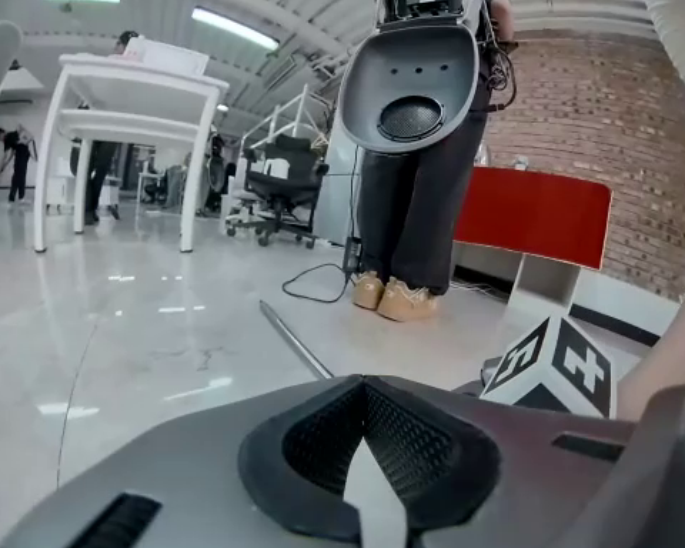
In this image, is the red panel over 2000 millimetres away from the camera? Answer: no
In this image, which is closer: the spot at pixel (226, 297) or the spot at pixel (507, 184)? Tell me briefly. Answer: The spot at pixel (226, 297), it seems.
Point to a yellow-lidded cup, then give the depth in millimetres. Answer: I can't tell, because I don't see any yellow-lidded cup.
